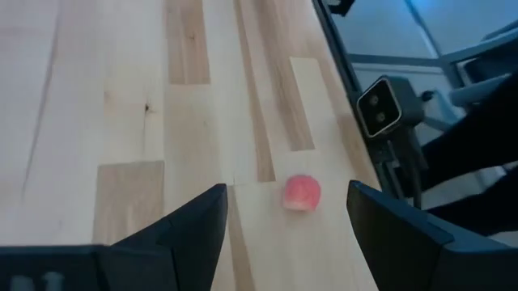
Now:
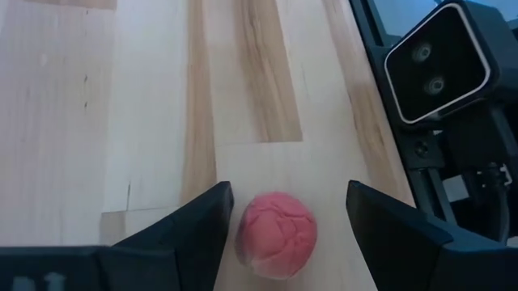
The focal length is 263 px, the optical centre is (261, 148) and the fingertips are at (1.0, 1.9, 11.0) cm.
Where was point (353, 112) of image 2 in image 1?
[340, 132]
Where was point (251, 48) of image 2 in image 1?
[282, 101]
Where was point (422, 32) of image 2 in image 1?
[372, 90]
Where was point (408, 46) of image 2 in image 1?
[367, 96]
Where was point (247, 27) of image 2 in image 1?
[279, 89]
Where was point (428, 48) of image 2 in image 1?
[377, 98]
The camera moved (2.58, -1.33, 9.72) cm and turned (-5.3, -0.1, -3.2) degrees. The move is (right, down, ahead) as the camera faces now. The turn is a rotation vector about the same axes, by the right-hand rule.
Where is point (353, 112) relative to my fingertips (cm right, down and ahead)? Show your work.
Match in image 1: (340, 132)
Lens distortion: small
With the camera's turn undone = (340, 132) rotated by (5.3, 0.1, 3.2) degrees = (343, 112)
Shift in x = 343 - 353 = -10 px
Pixels from centre = 343 - 261 = 82 px
Depth = (focal length * move right - pixels from centre * move ahead) / shift = (263 * 2.58 - 82 * 9.72) / (-10) = (678.54 - 797.04) / (-10) = -118.5 / (-10) = 11.8 cm
Right of the camera = (x - centre x) * depth / focal length = (353 - 261) * 11.8 / 263 = 4.1 cm
Down from the camera = (y - centre y) * depth / focal length = (112 - 148) * 11.8 / 263 = -1.6 cm
Offset = (right, down, depth) - fingertips = (4.1, -1.6, 11.8) - (1.0, 1.9, 11.0) = (3.1, -3.5, 0.8) cm
Between the fingers? no
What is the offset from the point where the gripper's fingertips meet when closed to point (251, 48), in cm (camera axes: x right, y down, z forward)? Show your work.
Match in image 1: (282, 101)
Lens distortion: small
With the camera's turn undone = (282, 101) rotated by (5.3, 0.1, 3.2) degrees = (286, 77)
Shift in x = 286 - 251 = 35 px
Pixels from centre = 286 - 261 = 25 px
Depth = (focal length * move right - pixels from centre * move ahead) / shift = (263 * 2.58 - 25 * 9.72) / 35 = (678.54 - 243) / 35 = 435.54 / 35 = 12.4 cm
Right of the camera = (x - centre x) * depth / focal length = (251 - 261) * 12.4 / 263 = -0.5 cm
Down from the camera = (y - centre y) * depth / focal length = (48 - 148) * 12.4 / 263 = -4.7 cm
Offset = (right, down, depth) - fingertips = (-0.5, -4.7, 12.4) - (1.0, 1.9, 11.0) = (-1.5, -6.6, 1.4) cm
Between the fingers? no
